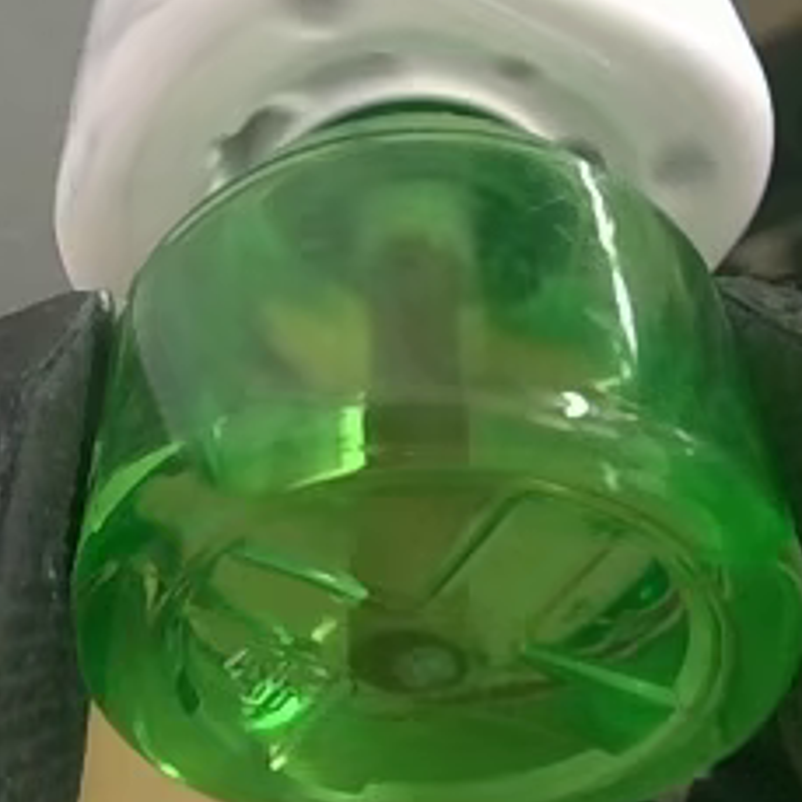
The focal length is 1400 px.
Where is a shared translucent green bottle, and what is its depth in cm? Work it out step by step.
Position in the image: (436, 565)
Opposite edges: (92, 472), (765, 472)
Size in pixels = 765 - 92 = 673 px
Physical size ≈ 3.8 cm
Distance = focal length · physical size / size in pixels = 1400 · 3.8 / 673 = 7.9 cm
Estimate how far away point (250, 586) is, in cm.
8.0
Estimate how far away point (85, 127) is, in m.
0.106
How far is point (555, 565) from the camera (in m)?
0.078
